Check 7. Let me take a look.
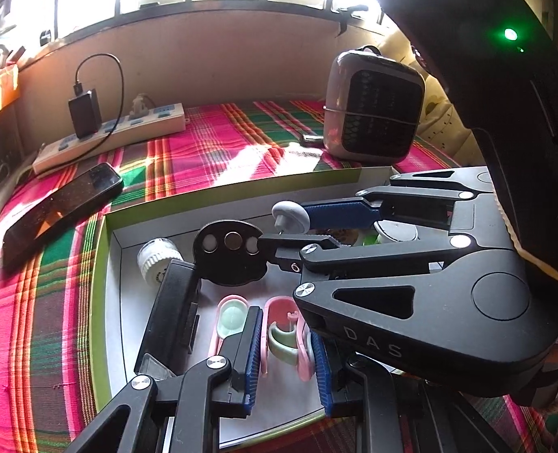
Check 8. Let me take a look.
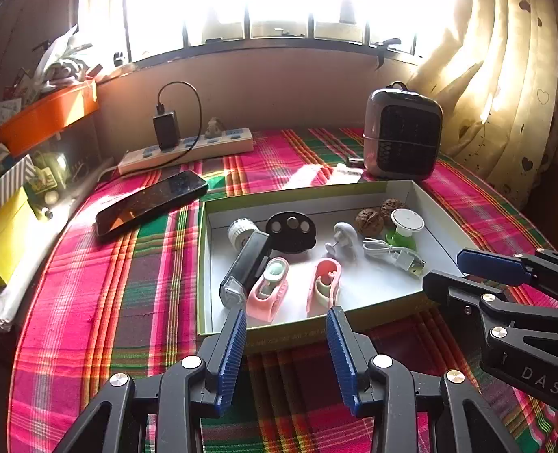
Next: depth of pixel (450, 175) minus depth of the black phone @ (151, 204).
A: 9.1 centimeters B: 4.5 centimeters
A
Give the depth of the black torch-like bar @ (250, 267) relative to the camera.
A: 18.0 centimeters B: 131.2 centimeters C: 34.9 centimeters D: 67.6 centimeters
A
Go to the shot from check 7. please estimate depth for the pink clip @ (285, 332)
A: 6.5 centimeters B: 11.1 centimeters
B
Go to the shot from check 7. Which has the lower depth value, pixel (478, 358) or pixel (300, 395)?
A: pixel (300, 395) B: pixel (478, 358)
B
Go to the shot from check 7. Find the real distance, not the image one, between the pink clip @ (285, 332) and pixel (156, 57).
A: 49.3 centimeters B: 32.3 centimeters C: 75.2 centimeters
A
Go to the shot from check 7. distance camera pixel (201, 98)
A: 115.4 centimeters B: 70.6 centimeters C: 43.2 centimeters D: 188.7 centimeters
C
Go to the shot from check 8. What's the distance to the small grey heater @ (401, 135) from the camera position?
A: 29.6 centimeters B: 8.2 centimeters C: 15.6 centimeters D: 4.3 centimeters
A
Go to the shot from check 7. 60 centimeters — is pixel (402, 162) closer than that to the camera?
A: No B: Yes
B
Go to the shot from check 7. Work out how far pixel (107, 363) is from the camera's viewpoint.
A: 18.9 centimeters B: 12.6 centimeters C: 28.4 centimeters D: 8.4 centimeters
D
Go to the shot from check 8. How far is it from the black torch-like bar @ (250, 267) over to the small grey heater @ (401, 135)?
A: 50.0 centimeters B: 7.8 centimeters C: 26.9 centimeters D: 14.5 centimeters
C
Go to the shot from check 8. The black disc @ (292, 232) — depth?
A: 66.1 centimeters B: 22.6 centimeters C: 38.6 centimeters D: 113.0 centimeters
B
